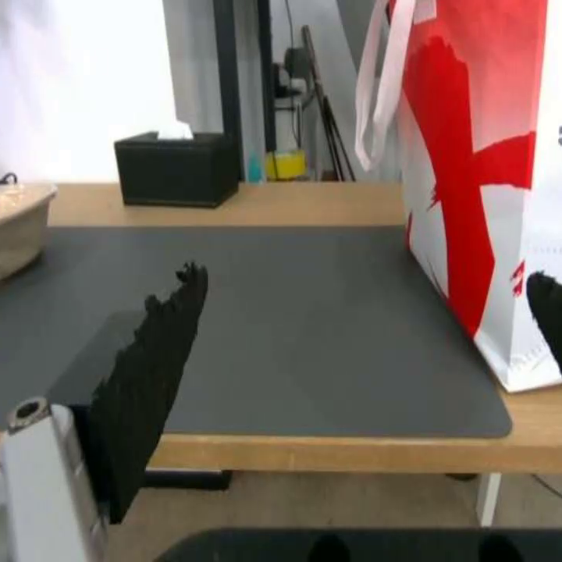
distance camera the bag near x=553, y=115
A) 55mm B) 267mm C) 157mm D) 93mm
B
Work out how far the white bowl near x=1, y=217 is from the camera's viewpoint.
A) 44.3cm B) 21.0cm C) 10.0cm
A
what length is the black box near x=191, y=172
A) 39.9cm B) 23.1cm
B
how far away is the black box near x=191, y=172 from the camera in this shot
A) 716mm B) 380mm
A
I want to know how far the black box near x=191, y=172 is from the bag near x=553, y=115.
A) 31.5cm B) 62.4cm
B
